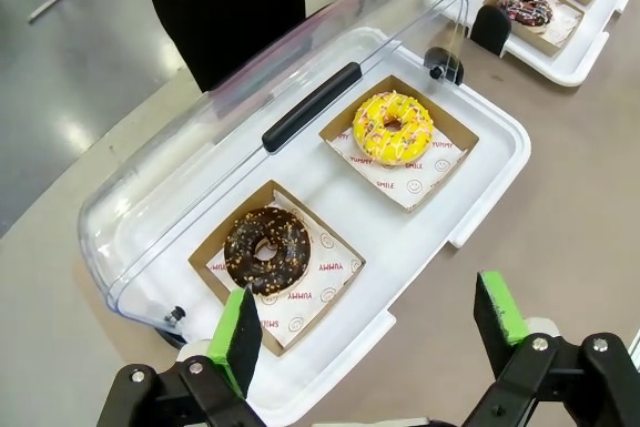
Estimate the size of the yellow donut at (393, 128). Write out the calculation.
Actual size ≈ 9.1 cm
Edges: (366, 102), (420, 156)
Size in pixels = √((420 - 366)² + (156 - 102)²) = 76 px
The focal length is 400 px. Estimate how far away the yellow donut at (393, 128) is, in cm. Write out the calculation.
Depth = focal length × actual size / size in pixels = 400 × 9.1 / 76 = 47.9 cm
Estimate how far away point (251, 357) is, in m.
0.122
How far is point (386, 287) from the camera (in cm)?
40.7
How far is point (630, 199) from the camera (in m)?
0.450
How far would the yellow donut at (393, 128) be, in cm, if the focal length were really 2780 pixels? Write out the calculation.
Depth = focal length × actual size / size in pixels = 2780 × 9.1 / 76 = 332.9 cm
